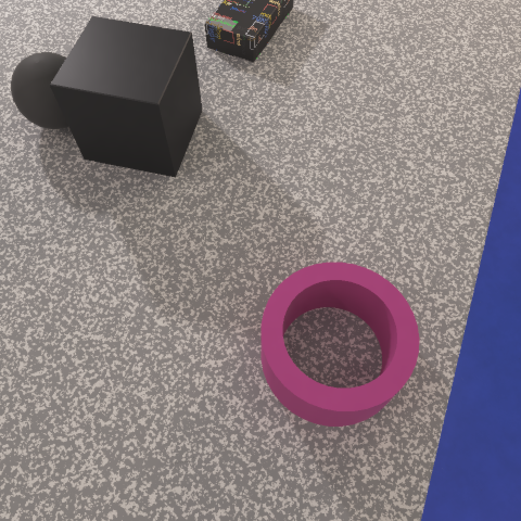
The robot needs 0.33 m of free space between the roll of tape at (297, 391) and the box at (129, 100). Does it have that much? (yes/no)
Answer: no
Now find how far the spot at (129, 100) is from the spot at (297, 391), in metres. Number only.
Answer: 0.25
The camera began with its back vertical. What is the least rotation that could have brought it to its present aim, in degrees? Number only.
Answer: 61
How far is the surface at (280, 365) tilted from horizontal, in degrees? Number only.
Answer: 0
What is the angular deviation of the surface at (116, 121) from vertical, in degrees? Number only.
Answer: 0
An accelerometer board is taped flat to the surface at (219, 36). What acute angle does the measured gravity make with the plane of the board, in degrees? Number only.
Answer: 0
